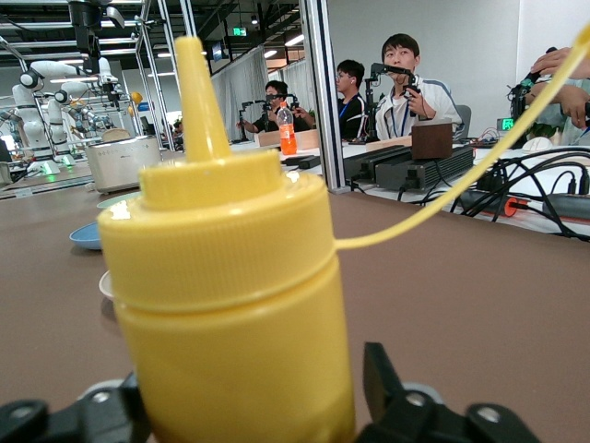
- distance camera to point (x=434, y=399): 10.8 centimeters
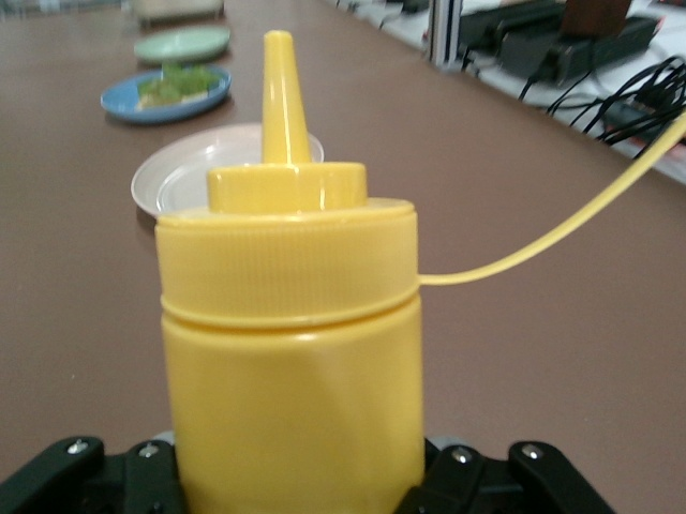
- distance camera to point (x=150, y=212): 37.5 centimeters
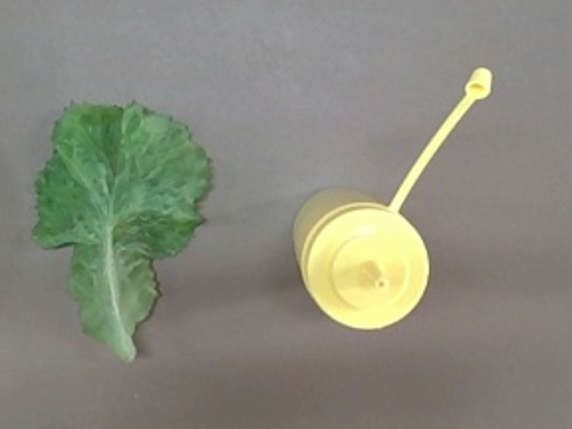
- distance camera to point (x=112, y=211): 52.6 centimeters
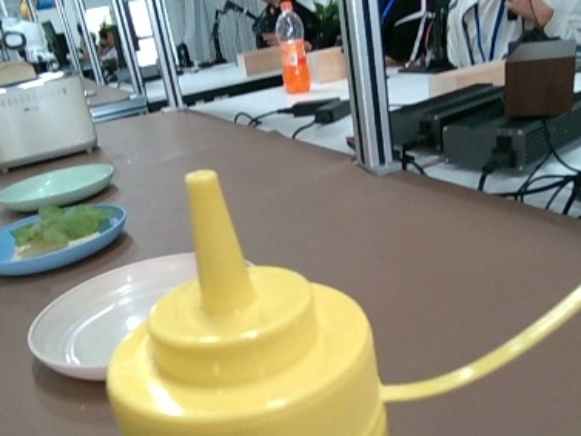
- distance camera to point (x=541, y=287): 46.7 centimeters
